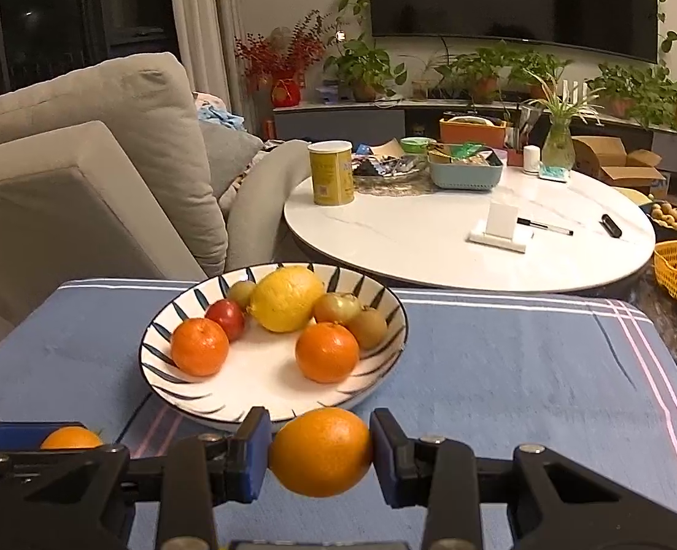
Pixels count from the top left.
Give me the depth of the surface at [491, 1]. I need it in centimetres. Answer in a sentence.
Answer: Relative to the camera, the surface at [491, 1] sits at a depth of 199.1 cm.
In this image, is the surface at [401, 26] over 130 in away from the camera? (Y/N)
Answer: N
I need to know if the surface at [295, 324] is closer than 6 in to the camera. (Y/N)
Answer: N
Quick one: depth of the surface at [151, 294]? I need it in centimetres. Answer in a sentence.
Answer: The surface at [151, 294] lies at roughly 40.8 cm from the camera.
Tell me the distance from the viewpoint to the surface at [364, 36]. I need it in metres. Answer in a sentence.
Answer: The range from the camera to the surface at [364, 36] is 2.223 m.
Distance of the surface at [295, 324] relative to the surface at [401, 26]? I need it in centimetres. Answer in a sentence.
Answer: The estimated distance from the surface at [295, 324] to the surface at [401, 26] is 232.3 cm.
